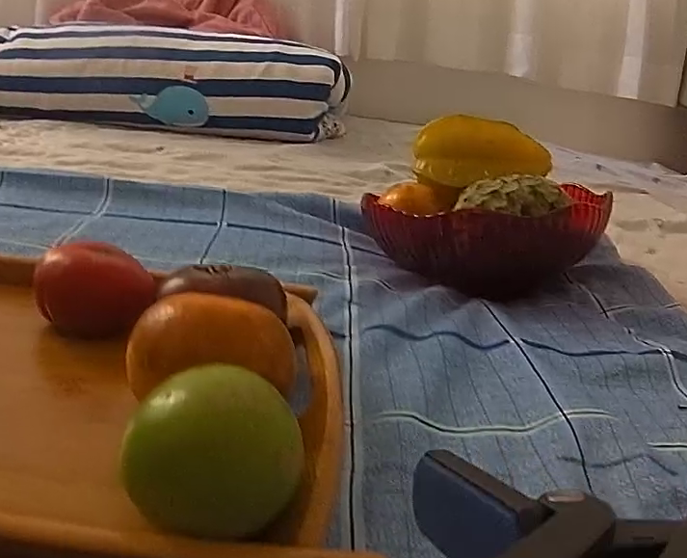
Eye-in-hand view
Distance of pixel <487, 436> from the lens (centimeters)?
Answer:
about 33.0 cm
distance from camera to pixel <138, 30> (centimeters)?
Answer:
about 116.2 cm
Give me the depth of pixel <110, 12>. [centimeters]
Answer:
about 131.1 cm
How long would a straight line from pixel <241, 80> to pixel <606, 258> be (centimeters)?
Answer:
about 69.1 cm
